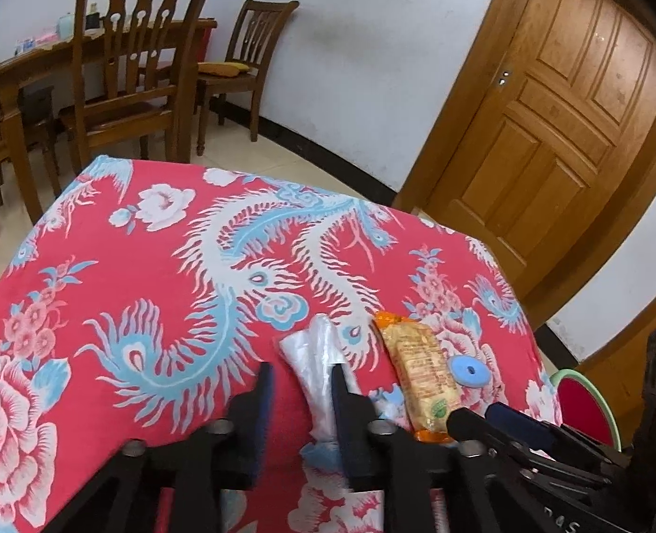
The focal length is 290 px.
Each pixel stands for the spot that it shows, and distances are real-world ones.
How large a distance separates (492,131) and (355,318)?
1.432 m

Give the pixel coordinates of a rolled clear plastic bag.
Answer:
(312, 345)

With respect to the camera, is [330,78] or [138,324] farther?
[330,78]

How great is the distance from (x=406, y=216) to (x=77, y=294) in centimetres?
35.8

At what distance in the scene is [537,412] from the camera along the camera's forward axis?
210mm

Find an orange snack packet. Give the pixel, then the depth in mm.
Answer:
(420, 374), 177 mm

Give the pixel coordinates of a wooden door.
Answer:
(569, 128)

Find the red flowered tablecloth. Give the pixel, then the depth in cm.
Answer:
[123,304], 16.1 cm

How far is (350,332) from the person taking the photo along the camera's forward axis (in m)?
0.208

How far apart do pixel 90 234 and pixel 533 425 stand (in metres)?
0.370

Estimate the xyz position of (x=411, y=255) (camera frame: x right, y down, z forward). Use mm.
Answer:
(89, -13, 302)

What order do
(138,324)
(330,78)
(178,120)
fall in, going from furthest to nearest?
(330,78)
(178,120)
(138,324)

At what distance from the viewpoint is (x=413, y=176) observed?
127.2 centimetres

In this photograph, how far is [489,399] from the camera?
205 millimetres

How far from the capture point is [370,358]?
0.199 metres

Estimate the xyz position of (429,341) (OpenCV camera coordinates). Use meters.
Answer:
(0.077, 0.054, 0.204)

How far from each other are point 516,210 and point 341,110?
101.1 cm

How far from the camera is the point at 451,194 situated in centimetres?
144.1

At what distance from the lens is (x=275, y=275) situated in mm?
222

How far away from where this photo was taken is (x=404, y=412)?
0.574 feet

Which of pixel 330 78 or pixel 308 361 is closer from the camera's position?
pixel 308 361
